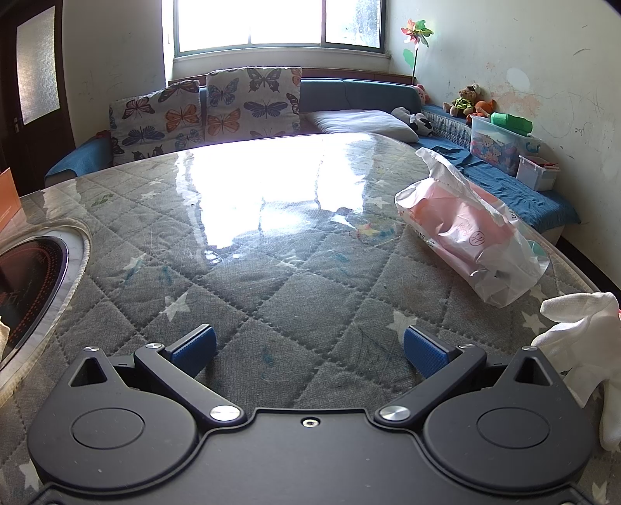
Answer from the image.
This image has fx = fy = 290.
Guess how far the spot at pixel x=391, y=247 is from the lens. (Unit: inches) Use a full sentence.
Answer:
From the lens, the spot at pixel x=391, y=247 is about 8.0 inches away.
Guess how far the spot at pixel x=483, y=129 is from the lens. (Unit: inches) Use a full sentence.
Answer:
From the lens, the spot at pixel x=483, y=129 is about 49.9 inches away.
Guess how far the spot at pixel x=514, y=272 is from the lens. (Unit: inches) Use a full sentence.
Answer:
From the lens, the spot at pixel x=514, y=272 is about 5.7 inches away.
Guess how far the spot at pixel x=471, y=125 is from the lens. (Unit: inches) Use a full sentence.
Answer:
From the lens, the spot at pixel x=471, y=125 is about 56.8 inches away.
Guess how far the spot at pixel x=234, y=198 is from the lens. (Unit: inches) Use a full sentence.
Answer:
From the lens, the spot at pixel x=234, y=198 is about 10.7 inches away.
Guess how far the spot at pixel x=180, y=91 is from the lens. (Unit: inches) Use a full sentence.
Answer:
From the lens, the spot at pixel x=180, y=91 is about 52.3 inches away.
